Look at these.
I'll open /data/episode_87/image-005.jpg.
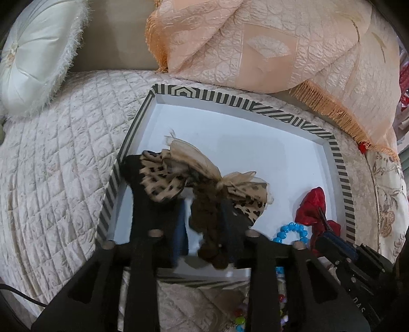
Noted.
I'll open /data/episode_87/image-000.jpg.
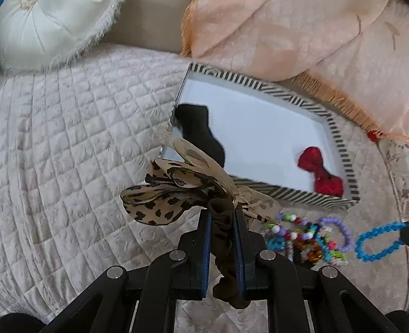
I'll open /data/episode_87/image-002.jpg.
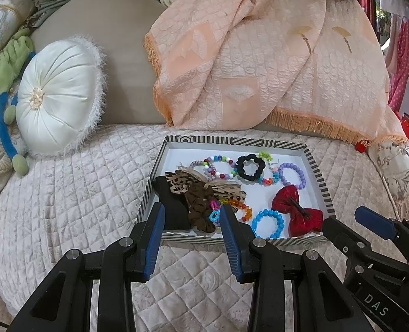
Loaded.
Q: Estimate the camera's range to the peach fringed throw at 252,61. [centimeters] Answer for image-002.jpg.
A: 37.4
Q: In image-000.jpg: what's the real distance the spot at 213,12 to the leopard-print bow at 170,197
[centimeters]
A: 39.1
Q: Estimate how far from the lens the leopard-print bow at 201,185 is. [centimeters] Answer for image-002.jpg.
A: 29.9
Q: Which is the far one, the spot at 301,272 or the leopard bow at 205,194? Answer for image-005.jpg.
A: leopard bow at 205,194
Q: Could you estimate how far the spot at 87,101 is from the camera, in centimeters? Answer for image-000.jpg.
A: 29.1
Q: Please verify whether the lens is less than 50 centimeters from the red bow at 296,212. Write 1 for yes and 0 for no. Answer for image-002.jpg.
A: 1
